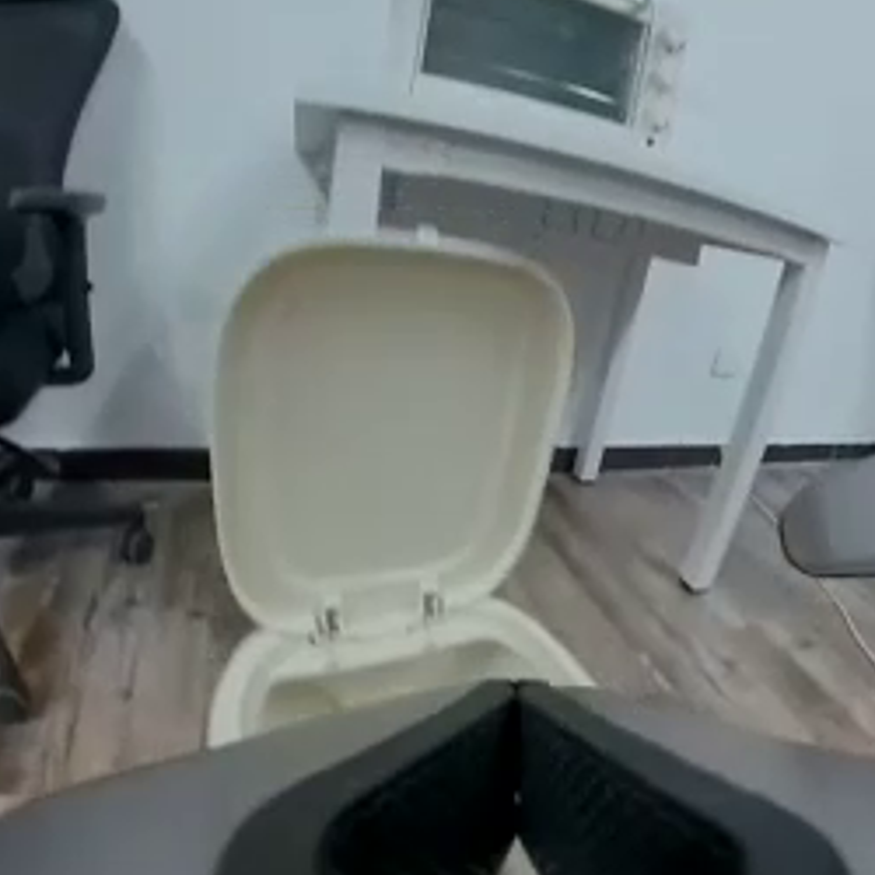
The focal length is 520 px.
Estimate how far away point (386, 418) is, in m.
0.268
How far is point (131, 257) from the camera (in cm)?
88.1
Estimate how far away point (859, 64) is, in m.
1.270
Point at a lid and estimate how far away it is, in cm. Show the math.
Position in the image: (390, 393)
Opposite edges: (215, 439), (554, 439)
Apparent size = 554 - 215 = 339 px
Actual size: about 18.2 cm
Depth = focal length * actual size / apparent size = 520 * 18.2 / 339 = 27.9 cm
